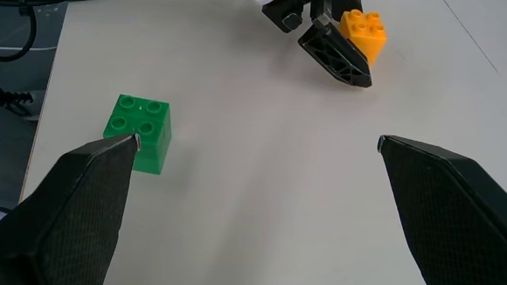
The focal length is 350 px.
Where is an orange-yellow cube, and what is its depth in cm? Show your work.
Pixel: (364, 29)
Edge pixels: (350, 12), (382, 48)
Span in pixels = sqrt((382 - 350)^2 + (48 - 12)^2) = 48 px
True span ≈ 3.7 cm
Depth = focal length * true span / span in pixels = 350 * 3.7 / 48 = 27.0 cm
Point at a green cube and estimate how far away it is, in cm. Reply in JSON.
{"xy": [141, 116], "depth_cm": 20.1}
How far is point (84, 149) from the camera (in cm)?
7.8
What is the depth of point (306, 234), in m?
0.21
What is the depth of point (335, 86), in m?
0.28
